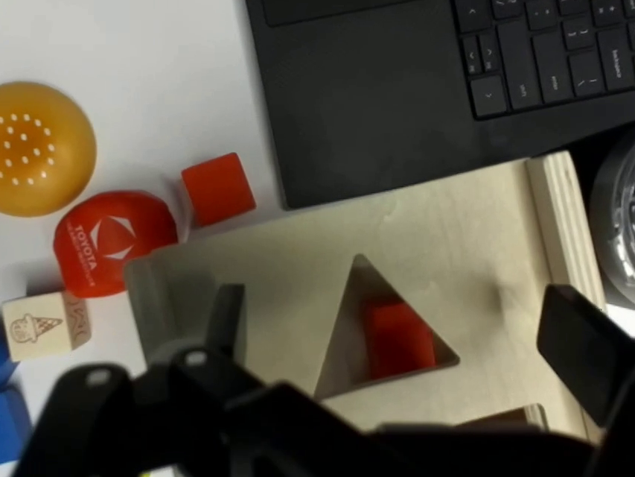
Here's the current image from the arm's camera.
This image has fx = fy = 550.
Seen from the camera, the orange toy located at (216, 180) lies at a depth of 0.27 metres.
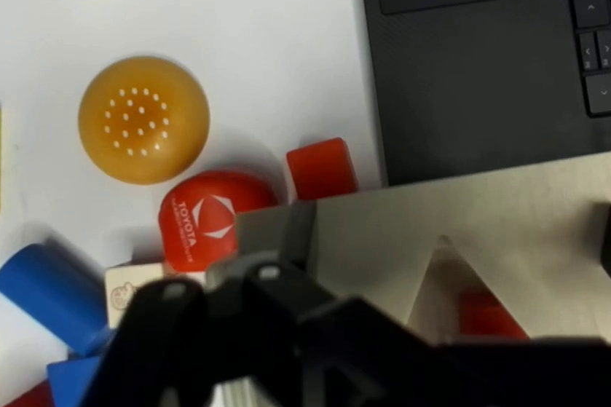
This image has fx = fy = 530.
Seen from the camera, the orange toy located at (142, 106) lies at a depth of 0.28 metres.
